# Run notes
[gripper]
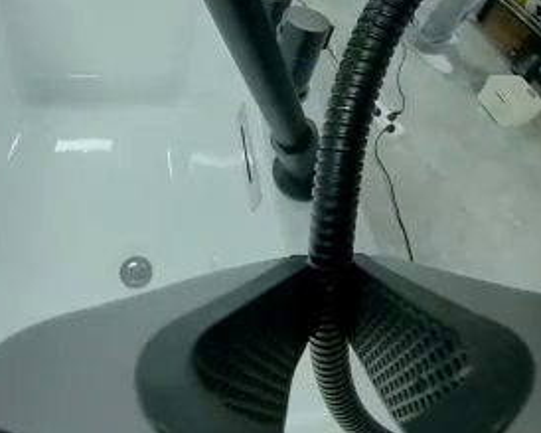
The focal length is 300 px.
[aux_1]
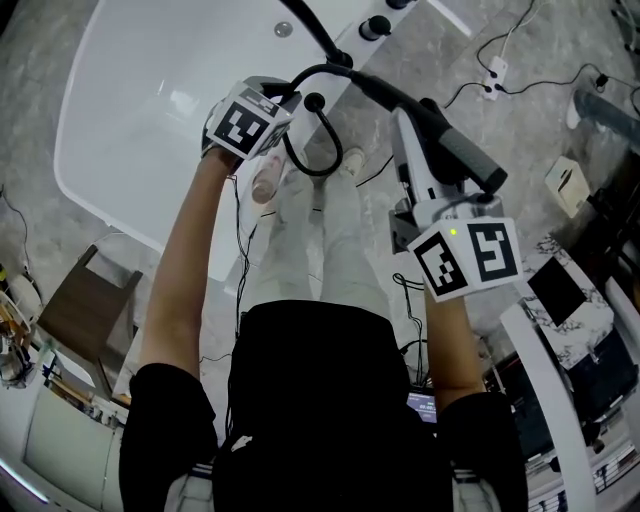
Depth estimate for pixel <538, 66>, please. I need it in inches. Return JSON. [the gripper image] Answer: {"estimate_in": 47.9}
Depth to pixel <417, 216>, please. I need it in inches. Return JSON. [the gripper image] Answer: {"estimate_in": 38.9}
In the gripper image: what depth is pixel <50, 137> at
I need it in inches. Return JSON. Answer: {"estimate_in": 28.0}
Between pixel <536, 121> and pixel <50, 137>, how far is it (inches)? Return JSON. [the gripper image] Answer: {"estimate_in": 91.2}
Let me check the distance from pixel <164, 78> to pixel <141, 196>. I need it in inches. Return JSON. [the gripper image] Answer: {"estimate_in": 14.3}
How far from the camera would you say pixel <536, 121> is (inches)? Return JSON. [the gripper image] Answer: {"estimate_in": 52.4}
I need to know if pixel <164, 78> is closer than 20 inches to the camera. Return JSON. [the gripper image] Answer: {"estimate": false}
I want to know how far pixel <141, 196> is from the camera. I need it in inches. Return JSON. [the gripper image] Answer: {"estimate_in": 27.9}
